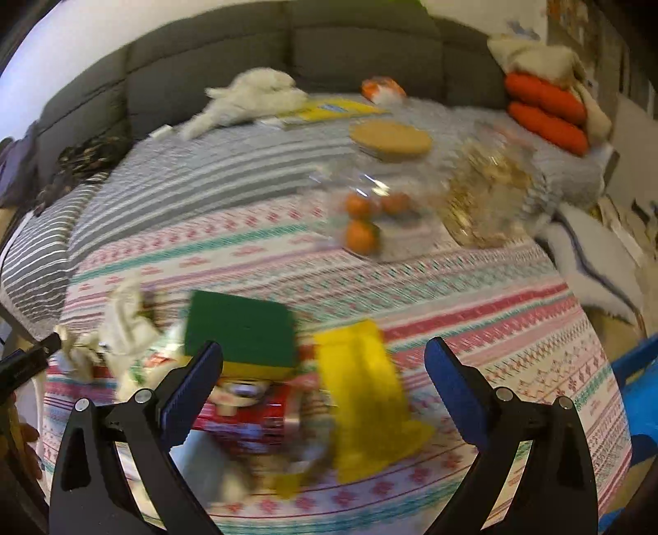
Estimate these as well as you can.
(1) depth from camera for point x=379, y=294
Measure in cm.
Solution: 24.5 cm
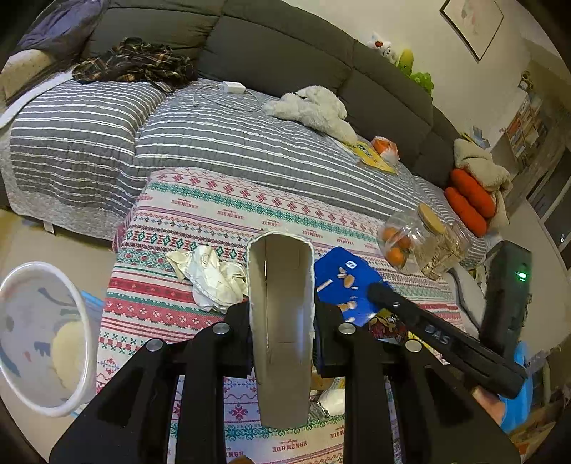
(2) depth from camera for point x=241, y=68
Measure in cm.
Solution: 60.9 cm
